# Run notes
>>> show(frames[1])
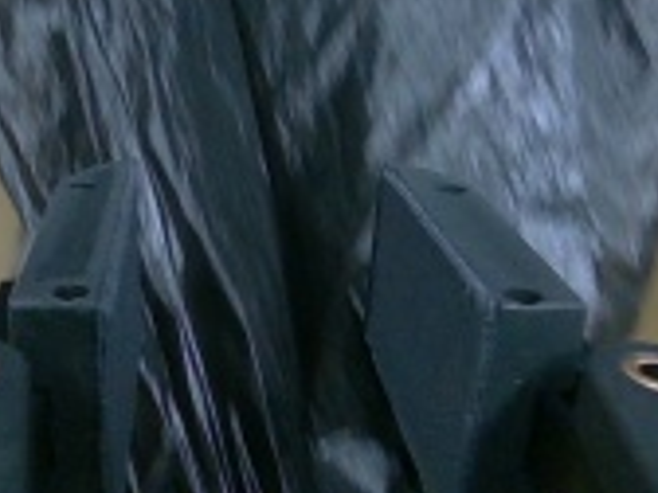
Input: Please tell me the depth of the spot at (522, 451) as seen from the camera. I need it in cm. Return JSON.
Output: {"estimate_cm": 8.4}
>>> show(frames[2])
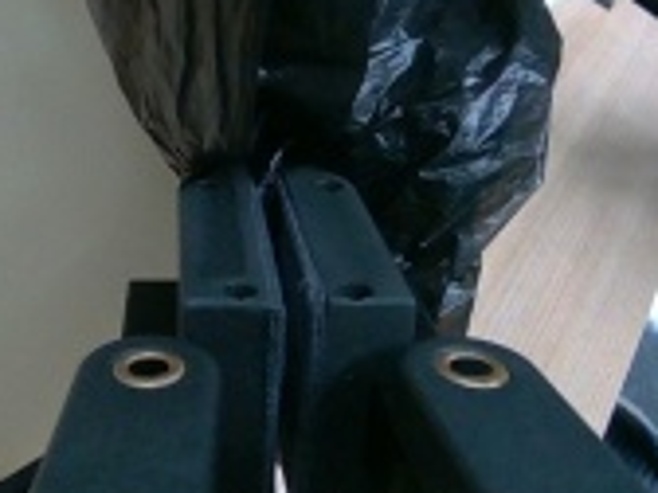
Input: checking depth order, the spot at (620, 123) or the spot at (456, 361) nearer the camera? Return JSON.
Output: {"estimate": "spot at (456, 361)"}
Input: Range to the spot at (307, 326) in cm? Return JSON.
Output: {"estimate_cm": 8.0}
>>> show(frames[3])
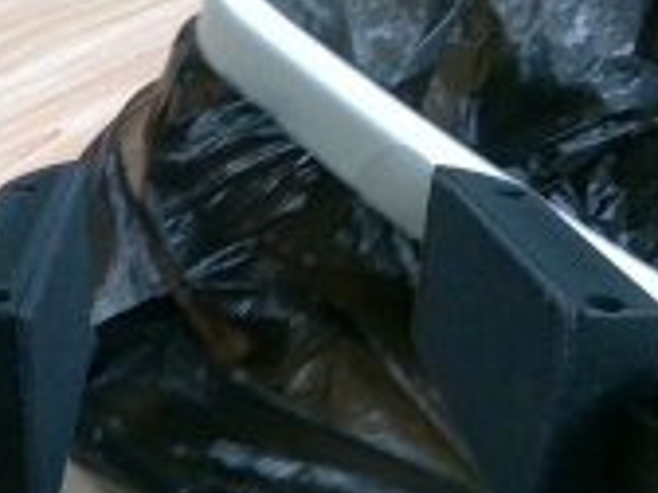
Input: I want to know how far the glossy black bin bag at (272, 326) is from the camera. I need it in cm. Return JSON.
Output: {"estimate_cm": 18.2}
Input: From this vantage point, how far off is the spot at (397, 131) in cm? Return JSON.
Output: {"estimate_cm": 15.8}
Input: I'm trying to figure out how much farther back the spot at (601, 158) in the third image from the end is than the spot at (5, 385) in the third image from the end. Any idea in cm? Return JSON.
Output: {"estimate_cm": 9.0}
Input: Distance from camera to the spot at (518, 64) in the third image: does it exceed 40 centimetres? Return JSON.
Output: {"estimate": false}
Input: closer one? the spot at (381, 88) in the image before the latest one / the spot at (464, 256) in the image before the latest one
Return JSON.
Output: {"estimate": "spot at (381, 88) in the image before the latest one"}
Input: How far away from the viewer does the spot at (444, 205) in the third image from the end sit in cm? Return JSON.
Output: {"estimate_cm": 9.8}
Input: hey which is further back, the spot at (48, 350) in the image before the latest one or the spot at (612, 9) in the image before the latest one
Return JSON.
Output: {"estimate": "spot at (612, 9) in the image before the latest one"}
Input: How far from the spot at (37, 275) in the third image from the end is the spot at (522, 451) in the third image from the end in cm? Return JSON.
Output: {"estimate_cm": 4.8}
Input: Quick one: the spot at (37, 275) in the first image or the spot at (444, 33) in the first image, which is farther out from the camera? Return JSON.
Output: {"estimate": "spot at (444, 33) in the first image"}
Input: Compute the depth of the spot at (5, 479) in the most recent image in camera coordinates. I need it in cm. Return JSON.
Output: {"estimate_cm": 7.4}
